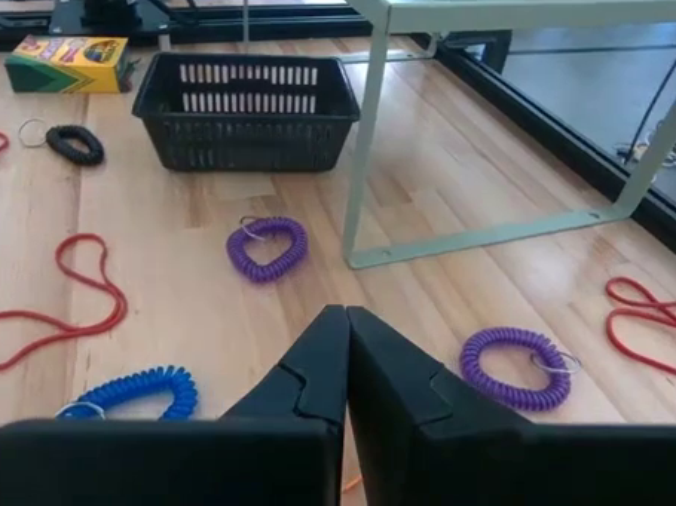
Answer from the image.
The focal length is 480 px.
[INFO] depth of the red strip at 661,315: 28.3cm.
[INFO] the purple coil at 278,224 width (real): 5.1cm.
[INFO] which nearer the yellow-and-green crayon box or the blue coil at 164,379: The blue coil.
